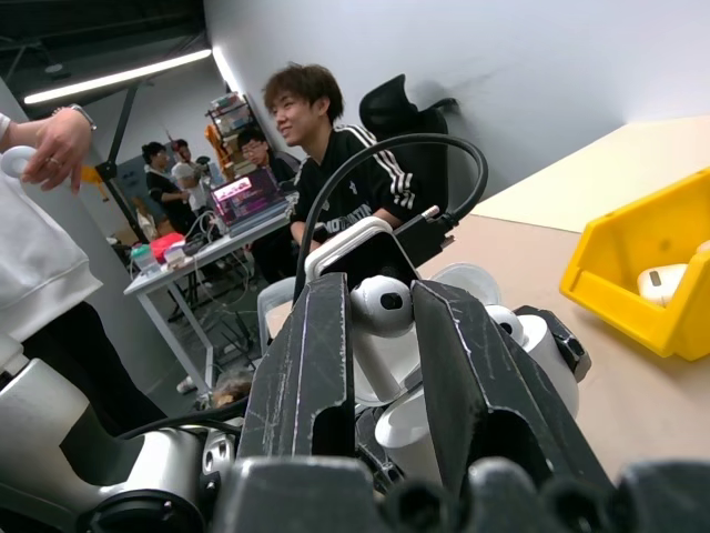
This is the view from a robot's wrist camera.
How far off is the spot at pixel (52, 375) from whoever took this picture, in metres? Somewhere near 0.254m.
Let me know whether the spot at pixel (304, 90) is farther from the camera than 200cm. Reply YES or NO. NO.
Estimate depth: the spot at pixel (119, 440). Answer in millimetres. It's 277mm away.
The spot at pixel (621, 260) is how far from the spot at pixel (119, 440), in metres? Somewhere around 0.404m.
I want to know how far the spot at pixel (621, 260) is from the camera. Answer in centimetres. Estimated at 36.7cm.
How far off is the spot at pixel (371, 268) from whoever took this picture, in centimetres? 19.9cm, roughly.
